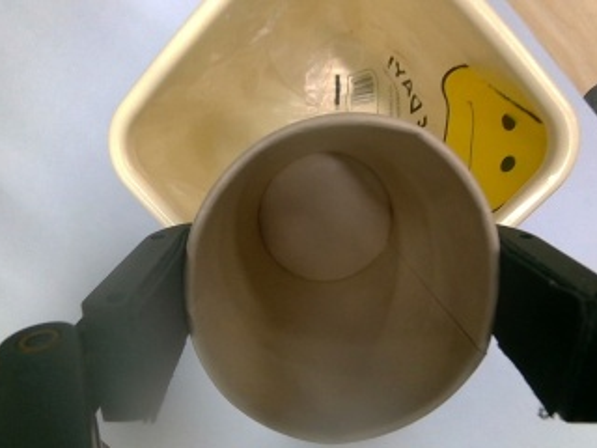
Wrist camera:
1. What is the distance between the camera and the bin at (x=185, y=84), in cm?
19.0
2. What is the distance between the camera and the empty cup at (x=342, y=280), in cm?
17.3
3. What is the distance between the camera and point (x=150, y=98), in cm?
17.2
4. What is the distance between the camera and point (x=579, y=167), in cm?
31.0
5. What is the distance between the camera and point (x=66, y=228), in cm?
33.6
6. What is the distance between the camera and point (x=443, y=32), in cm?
18.7
